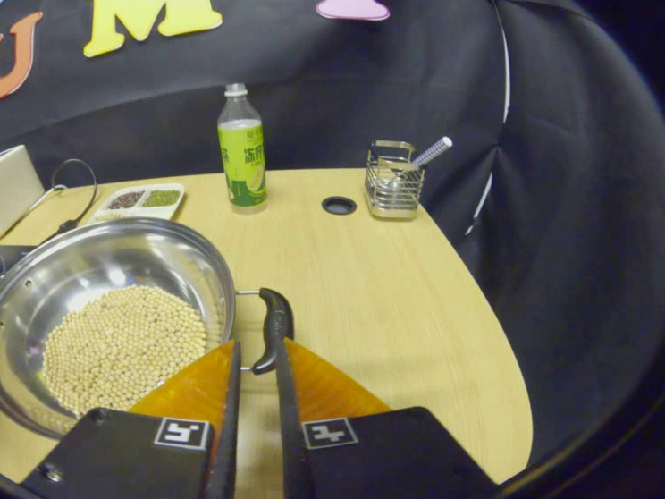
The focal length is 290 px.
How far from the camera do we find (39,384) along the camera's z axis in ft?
0.416

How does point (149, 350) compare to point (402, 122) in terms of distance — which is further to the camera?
point (402, 122)

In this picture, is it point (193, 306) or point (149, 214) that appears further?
point (149, 214)

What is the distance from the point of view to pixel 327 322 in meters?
0.274

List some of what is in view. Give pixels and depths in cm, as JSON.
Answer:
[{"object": "wooden table", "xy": [397, 298], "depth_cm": 30.7}]

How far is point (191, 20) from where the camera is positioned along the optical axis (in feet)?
1.263

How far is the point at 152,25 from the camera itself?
361mm

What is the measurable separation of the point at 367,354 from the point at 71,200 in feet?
2.138

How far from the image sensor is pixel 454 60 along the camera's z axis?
539mm

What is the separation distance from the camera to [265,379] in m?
0.215

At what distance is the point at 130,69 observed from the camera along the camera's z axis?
0.416 meters

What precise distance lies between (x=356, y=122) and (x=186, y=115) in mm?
408

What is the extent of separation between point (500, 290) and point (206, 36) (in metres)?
1.086

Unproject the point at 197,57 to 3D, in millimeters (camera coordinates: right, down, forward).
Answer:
(-266, -489, 452)

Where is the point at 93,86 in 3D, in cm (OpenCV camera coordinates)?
(-54.8, -46.0, 40.3)

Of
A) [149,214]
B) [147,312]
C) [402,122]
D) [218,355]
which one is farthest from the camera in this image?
[402,122]

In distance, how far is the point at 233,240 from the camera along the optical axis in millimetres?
372

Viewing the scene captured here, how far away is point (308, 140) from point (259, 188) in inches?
12.23
